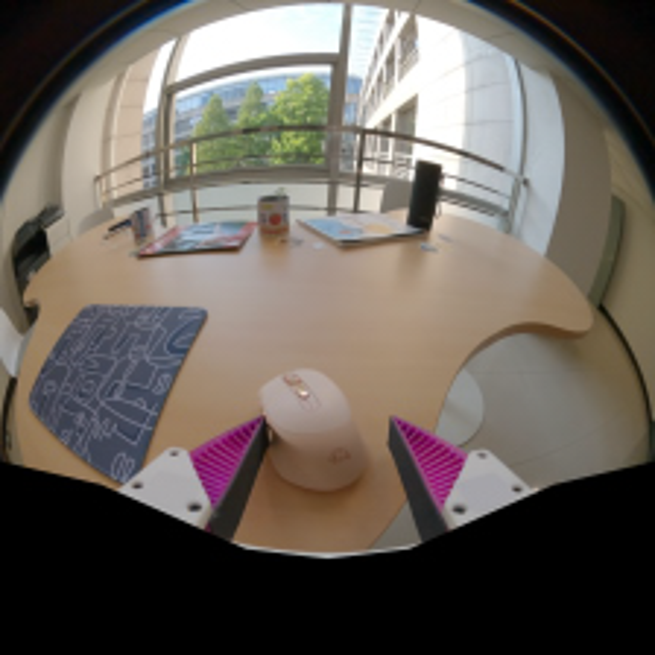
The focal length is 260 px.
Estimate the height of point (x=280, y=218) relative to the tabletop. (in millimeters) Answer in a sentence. It's 42 mm up.
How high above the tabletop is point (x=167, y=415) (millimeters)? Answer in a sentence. Its height is 0 mm.
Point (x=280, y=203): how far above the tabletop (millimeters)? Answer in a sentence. It's 76 mm up.
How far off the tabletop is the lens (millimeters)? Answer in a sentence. It's 199 mm up.
